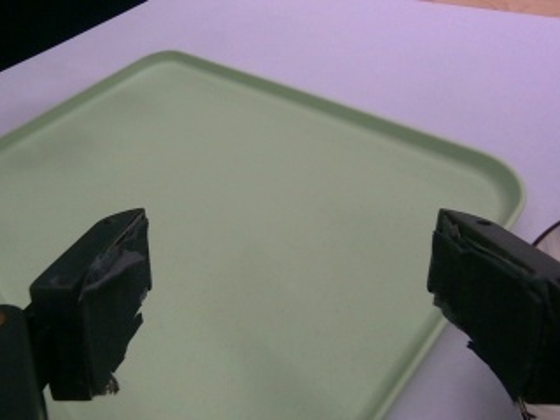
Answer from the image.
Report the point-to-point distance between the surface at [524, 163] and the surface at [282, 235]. 16.0 centimeters
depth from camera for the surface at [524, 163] 24.9 centimeters
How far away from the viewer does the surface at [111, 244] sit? 7.6 centimeters
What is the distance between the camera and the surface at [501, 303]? 7.4 centimeters
